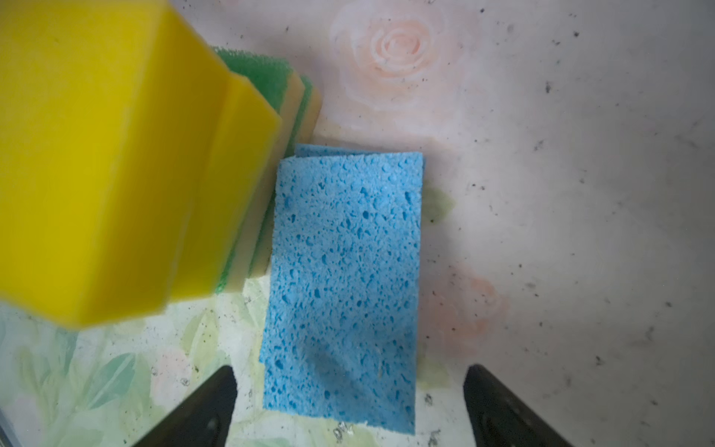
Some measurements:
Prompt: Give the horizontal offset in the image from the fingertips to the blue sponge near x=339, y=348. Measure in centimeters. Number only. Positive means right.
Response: -0.4

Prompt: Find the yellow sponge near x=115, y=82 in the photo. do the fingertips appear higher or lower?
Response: lower

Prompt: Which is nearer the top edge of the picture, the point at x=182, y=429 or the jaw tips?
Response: the jaw tips

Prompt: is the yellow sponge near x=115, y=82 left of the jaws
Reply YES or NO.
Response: YES

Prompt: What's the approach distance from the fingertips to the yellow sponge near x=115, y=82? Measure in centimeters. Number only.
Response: 1.5

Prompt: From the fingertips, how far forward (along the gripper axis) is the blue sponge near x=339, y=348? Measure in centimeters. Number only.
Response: 2.3

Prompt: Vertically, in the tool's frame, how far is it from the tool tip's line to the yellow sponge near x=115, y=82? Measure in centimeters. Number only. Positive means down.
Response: -9.2

